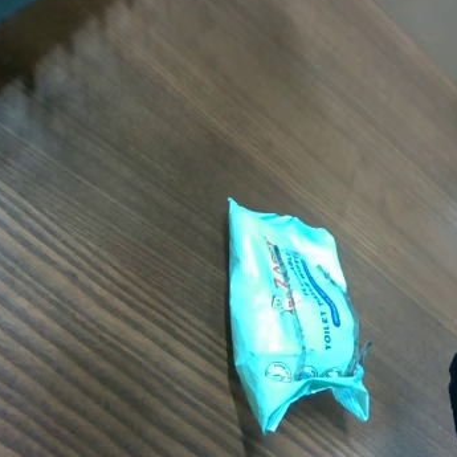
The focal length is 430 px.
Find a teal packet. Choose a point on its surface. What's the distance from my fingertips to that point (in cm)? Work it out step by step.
Where the fingertips would meet: pixel (223, 371), depth ≈ 9.5 cm
Teal packet: pixel (296, 323), depth ≈ 20.7 cm
Forward = object depth − fingertip depth = 20.7 − 9.5 = 11.2 cm
Right of the fingertips ≈ 3.4 cm
Down from the fingertips ≈ 1.6 cm
Total distance = √(forward² + right² + down²) = √(11.2² + 3.4² + 1.6²) = 11.8 cm
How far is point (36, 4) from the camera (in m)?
0.25
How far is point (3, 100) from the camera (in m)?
0.21
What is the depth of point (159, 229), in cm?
23.3
